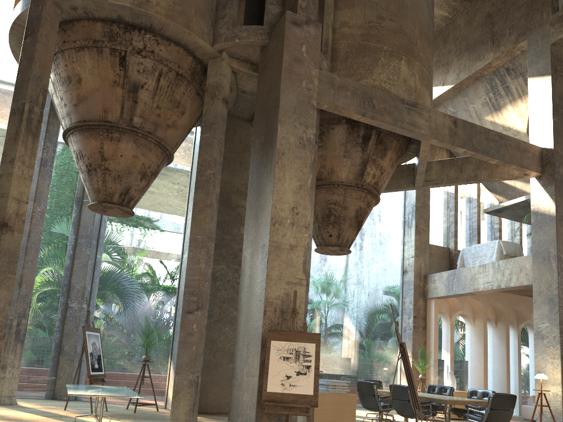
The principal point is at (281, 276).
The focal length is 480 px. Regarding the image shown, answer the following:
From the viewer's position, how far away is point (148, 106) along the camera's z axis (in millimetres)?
8311

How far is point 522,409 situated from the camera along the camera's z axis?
1411 cm

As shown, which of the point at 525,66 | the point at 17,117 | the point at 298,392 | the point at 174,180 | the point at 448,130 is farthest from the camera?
the point at 174,180

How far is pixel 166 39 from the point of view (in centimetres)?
809

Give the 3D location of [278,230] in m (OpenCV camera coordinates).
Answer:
(-0.04, -0.65, 6.88)

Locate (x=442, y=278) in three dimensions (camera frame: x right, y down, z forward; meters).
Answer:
(4.61, 0.06, 13.86)

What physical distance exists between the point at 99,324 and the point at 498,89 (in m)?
35.0

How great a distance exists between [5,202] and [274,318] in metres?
4.07

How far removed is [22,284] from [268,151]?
18.3 feet

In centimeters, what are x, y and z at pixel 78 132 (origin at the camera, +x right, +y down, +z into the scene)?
(-350, -249, 834)

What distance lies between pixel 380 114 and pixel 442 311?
25.3 ft

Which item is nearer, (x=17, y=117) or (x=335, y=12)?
(x=17, y=117)

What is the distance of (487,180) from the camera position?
37.3ft

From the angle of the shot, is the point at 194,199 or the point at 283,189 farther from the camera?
the point at 194,199

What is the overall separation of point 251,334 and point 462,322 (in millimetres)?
55389

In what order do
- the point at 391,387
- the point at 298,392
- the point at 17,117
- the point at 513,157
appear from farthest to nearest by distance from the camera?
the point at 513,157, the point at 391,387, the point at 17,117, the point at 298,392

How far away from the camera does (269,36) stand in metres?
8.03

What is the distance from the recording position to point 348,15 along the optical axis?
9523mm

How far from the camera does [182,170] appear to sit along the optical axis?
155ft

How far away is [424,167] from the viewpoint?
10.9 meters

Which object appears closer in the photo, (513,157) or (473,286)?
(513,157)

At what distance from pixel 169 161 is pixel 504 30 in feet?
31.0

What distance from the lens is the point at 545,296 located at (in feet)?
34.0
